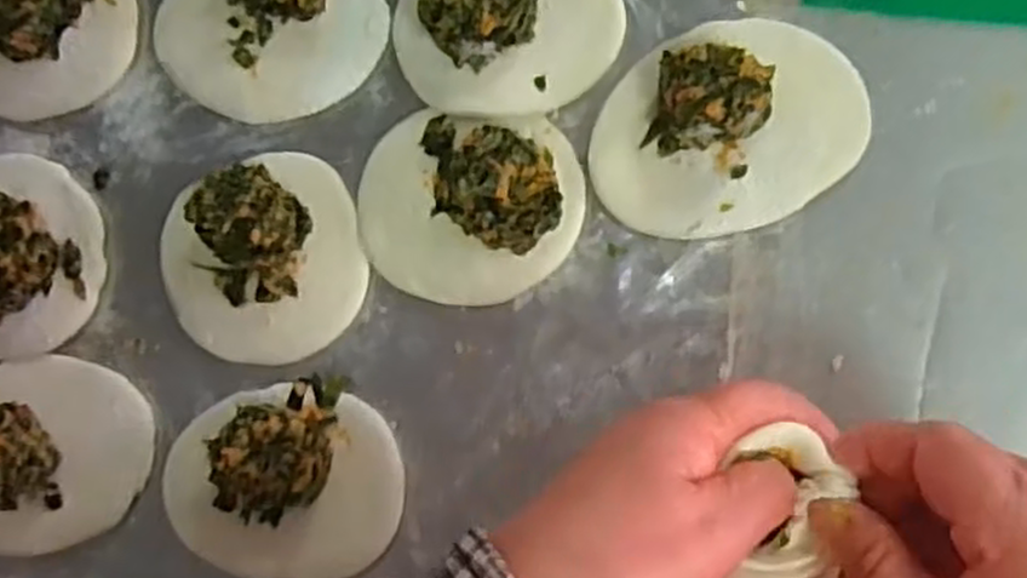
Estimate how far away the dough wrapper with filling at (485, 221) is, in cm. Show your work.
Edge pixels: (357, 208), (587, 208)
Actual size ≈ 9.1 cm
Size in pixels = 587 − 357 = 230 px
Focal length ≈ 950 px
Depth = focal length × actual size / size in pixels = 950 × 9.1 / 230 = 37.6 cm
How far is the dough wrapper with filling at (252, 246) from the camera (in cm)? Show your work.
Edge pixels: (268, 152), (267, 366)
Actual size ≈ 8.7 cm
Size in pixels = √((268 − 267)² + (366 − 152)²) = 214 px
Depth = focal length × actual size / size in pixels = 950 × 8.7 / 214 = 38.6 cm
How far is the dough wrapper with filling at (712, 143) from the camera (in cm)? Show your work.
Edge pixels: (590, 133), (871, 133)
Actual size ≈ 10.9 cm
Size in pixels = 871 − 590 = 281 px
Depth = focal length × actual size / size in pixels = 950 × 10.9 / 281 = 36.9 cm
